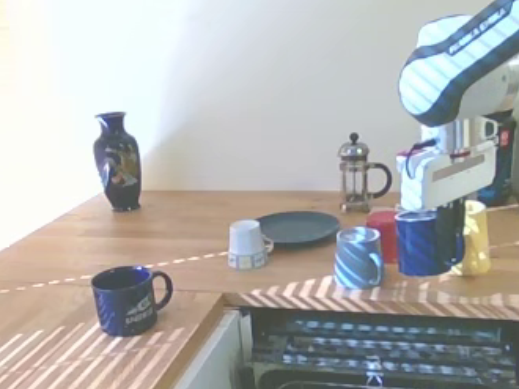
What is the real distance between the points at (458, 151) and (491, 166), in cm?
10.5
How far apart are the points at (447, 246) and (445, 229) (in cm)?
3.1
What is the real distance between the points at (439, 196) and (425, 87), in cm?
19.9
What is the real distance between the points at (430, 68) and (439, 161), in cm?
17.8
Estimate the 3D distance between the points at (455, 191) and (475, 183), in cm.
5.3
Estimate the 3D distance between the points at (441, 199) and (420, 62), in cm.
22.4
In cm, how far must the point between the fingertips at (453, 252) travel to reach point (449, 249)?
1.3
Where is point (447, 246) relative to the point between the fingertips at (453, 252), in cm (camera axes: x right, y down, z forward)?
-1.2, -1.0, -0.8
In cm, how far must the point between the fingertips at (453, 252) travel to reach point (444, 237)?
3.3
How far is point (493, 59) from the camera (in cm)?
66.9
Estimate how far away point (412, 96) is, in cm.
76.5
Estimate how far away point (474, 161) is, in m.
0.945
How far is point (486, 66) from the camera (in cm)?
68.0
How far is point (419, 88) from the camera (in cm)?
75.4
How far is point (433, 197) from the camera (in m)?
0.892
